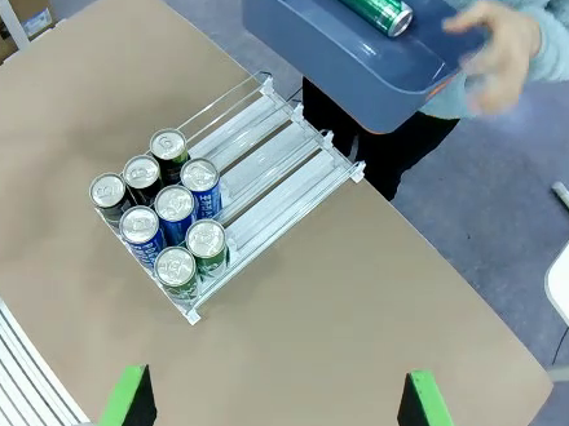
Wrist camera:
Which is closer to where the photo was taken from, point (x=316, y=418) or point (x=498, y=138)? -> Point (x=316, y=418).
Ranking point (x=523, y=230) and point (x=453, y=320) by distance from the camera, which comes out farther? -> Point (x=523, y=230).
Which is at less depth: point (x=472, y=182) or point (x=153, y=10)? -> Point (x=153, y=10).
